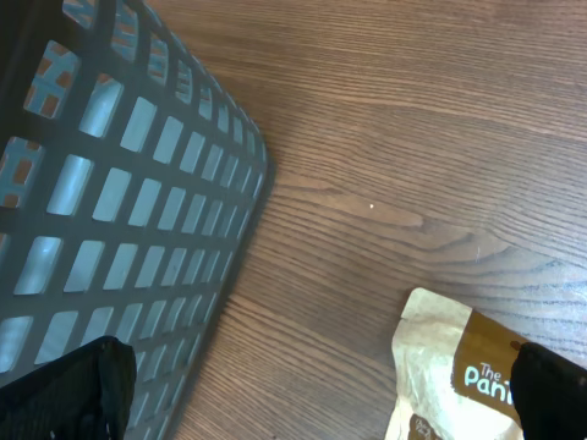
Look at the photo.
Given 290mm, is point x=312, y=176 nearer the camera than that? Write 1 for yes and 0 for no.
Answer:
0
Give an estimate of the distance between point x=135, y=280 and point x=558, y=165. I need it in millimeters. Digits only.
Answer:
301
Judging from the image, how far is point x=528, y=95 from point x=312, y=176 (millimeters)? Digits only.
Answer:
187
